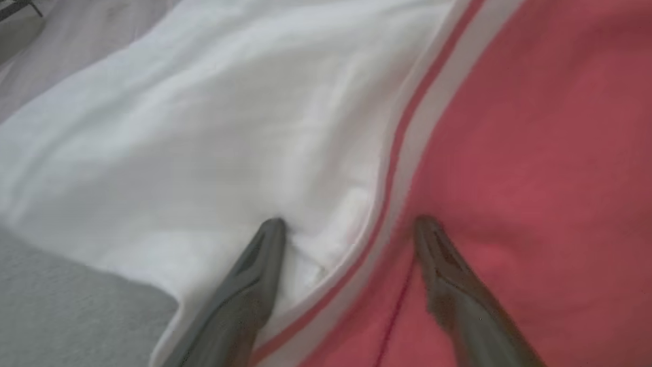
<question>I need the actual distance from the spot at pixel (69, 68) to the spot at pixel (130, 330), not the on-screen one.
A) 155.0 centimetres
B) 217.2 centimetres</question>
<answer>A</answer>
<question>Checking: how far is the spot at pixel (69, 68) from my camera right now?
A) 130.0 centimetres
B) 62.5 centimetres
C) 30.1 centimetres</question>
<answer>A</answer>
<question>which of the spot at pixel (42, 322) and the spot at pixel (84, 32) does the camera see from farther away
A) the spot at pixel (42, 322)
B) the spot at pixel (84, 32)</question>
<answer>B</answer>
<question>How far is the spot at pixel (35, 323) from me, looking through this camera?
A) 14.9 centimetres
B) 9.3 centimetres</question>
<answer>A</answer>
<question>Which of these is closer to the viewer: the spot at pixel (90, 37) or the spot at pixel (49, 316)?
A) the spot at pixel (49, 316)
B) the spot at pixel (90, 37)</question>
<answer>A</answer>
